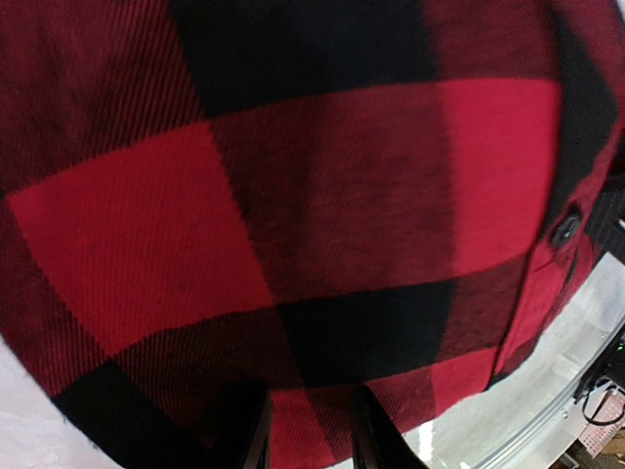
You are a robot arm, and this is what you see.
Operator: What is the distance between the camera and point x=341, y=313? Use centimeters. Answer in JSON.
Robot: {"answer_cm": 8.6}
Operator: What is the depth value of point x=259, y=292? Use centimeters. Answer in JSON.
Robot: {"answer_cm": 7.7}
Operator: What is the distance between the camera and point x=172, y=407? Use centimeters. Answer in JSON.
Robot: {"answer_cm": 7.7}
